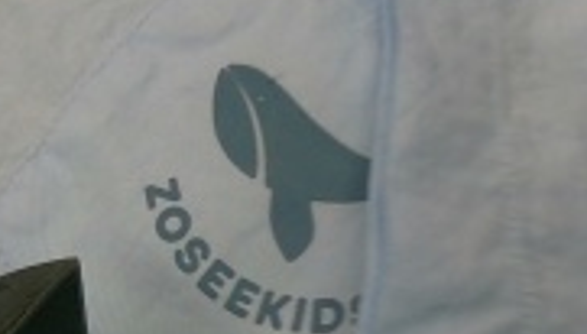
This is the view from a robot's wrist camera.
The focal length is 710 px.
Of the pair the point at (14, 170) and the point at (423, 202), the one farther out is the point at (14, 170).
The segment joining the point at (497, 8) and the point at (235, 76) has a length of 5.7 centimetres.
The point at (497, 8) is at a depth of 15.1 centimetres.
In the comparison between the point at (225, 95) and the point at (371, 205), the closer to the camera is the point at (371, 205).
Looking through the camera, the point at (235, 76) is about 15.0 centimetres away.
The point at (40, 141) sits 14.1 centimetres from the camera.
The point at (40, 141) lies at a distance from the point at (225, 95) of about 3.7 centimetres.
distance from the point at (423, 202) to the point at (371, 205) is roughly 0.9 centimetres
